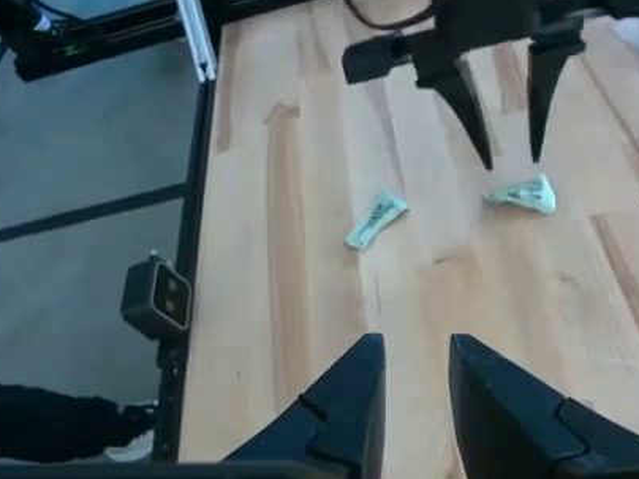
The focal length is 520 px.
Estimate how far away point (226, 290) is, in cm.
42.0
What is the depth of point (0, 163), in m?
2.107
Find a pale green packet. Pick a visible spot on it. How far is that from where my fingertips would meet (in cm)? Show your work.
Where the fingertips would meet: at (428, 360), depth ≈ 10.9 cm
Pale green packet: at (389, 206), depth ≈ 42.5 cm
Forward = object depth − fingertip depth = 42.5 − 10.9 = 31.6 cm
Right of the fingertips ≈ -0.1 cm
Down from the fingertips ≈ -7.4 cm
Total distance = √(forward² + right² + down²) = √(31.6² + (-0.1)² + (-7.4)²) = 32.5 cm
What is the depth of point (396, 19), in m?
0.577
